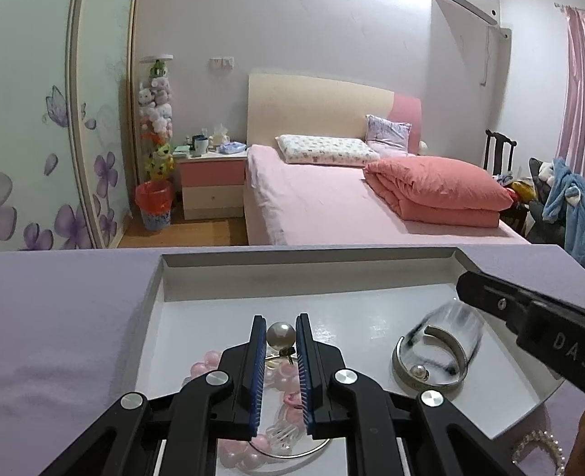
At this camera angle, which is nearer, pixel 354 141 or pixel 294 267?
pixel 294 267

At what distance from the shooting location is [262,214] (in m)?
1.192

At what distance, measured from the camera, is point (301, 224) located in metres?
1.051

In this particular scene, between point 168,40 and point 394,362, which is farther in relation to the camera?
point 168,40

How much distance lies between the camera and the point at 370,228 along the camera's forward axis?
3.532 ft

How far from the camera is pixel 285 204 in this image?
1188 mm

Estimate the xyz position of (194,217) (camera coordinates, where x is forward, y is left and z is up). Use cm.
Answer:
(190.1, 69.0, 15.0)

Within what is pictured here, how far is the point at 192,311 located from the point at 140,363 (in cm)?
7.8

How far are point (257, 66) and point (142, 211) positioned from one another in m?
1.317

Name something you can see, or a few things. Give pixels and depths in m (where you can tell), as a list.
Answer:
- thin silver hoop (300, 451)
- small pearl (418, 371): 0.178 m
- lilac table (32, 344)
- pearl earring (280, 334): 0.117 m

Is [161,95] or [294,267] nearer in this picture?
[294,267]

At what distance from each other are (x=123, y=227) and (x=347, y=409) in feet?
6.604

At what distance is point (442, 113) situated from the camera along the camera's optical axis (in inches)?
87.10

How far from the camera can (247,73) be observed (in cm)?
179.1

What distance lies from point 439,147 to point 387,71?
3.012 ft

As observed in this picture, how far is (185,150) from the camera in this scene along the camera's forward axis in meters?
1.718

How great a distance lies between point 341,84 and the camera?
6.268ft

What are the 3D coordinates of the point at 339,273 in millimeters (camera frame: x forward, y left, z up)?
(274, -46, -34)
